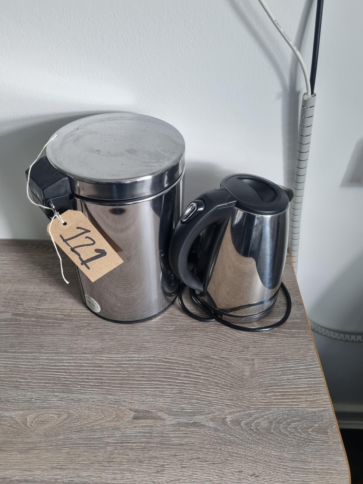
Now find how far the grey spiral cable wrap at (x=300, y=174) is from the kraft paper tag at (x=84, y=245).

roughly 34.5 centimetres

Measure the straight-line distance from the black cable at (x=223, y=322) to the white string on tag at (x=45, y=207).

roughly 29.6 centimetres

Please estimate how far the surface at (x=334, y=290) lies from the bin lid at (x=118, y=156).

roughly 54.8 centimetres

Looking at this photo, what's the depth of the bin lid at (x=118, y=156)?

roughly 58.1 centimetres

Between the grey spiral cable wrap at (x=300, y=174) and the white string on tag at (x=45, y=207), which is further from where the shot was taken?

the grey spiral cable wrap

